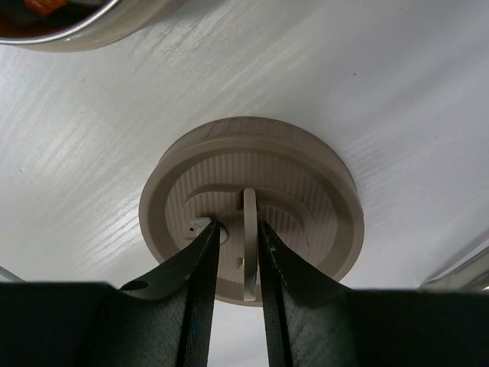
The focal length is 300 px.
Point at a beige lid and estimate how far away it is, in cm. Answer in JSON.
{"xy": [302, 183], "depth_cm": 13.5}
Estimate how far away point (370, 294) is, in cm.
3.3
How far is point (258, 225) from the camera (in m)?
0.141
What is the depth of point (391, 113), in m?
0.129
